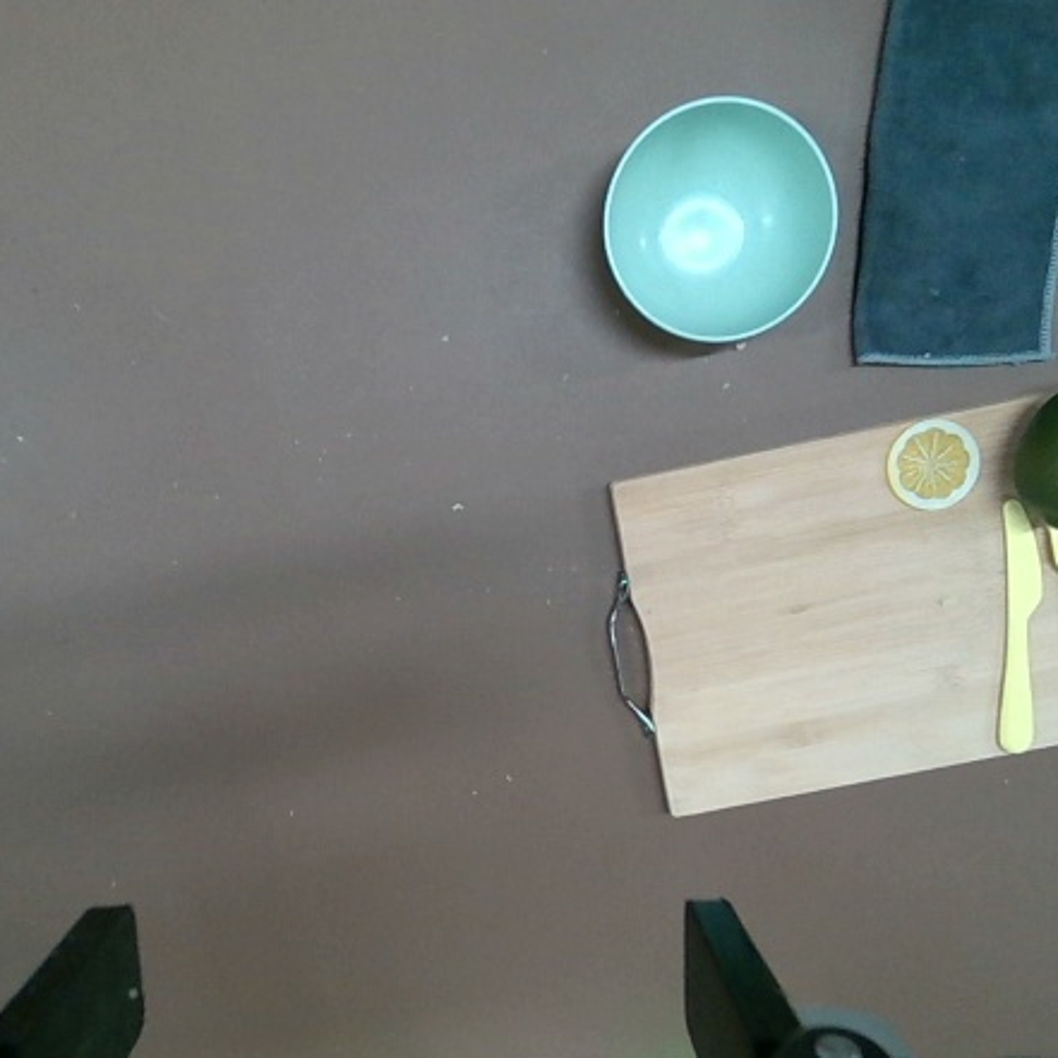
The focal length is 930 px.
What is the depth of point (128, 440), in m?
0.605
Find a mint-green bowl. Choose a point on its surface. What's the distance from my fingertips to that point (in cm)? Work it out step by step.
Where the fingertips would meet: at (414, 917), depth ≈ 16.4 cm
Mint-green bowl: at (723, 197), depth ≈ 56.2 cm
Forward = object depth - fingertip depth = 56.2 - 16.4 = 39.8 cm
Right of the fingertips ≈ 16.1 cm
Down from the fingertips ≈ -29.2 cm
Distance = √(forward² + right² + down²) = √(39.8² + 16.1² + (-29.2)²) = 51.9 cm
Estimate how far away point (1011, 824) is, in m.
0.644
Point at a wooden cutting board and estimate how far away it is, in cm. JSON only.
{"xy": [819, 617], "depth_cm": 61.2}
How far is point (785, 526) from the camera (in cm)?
60.1
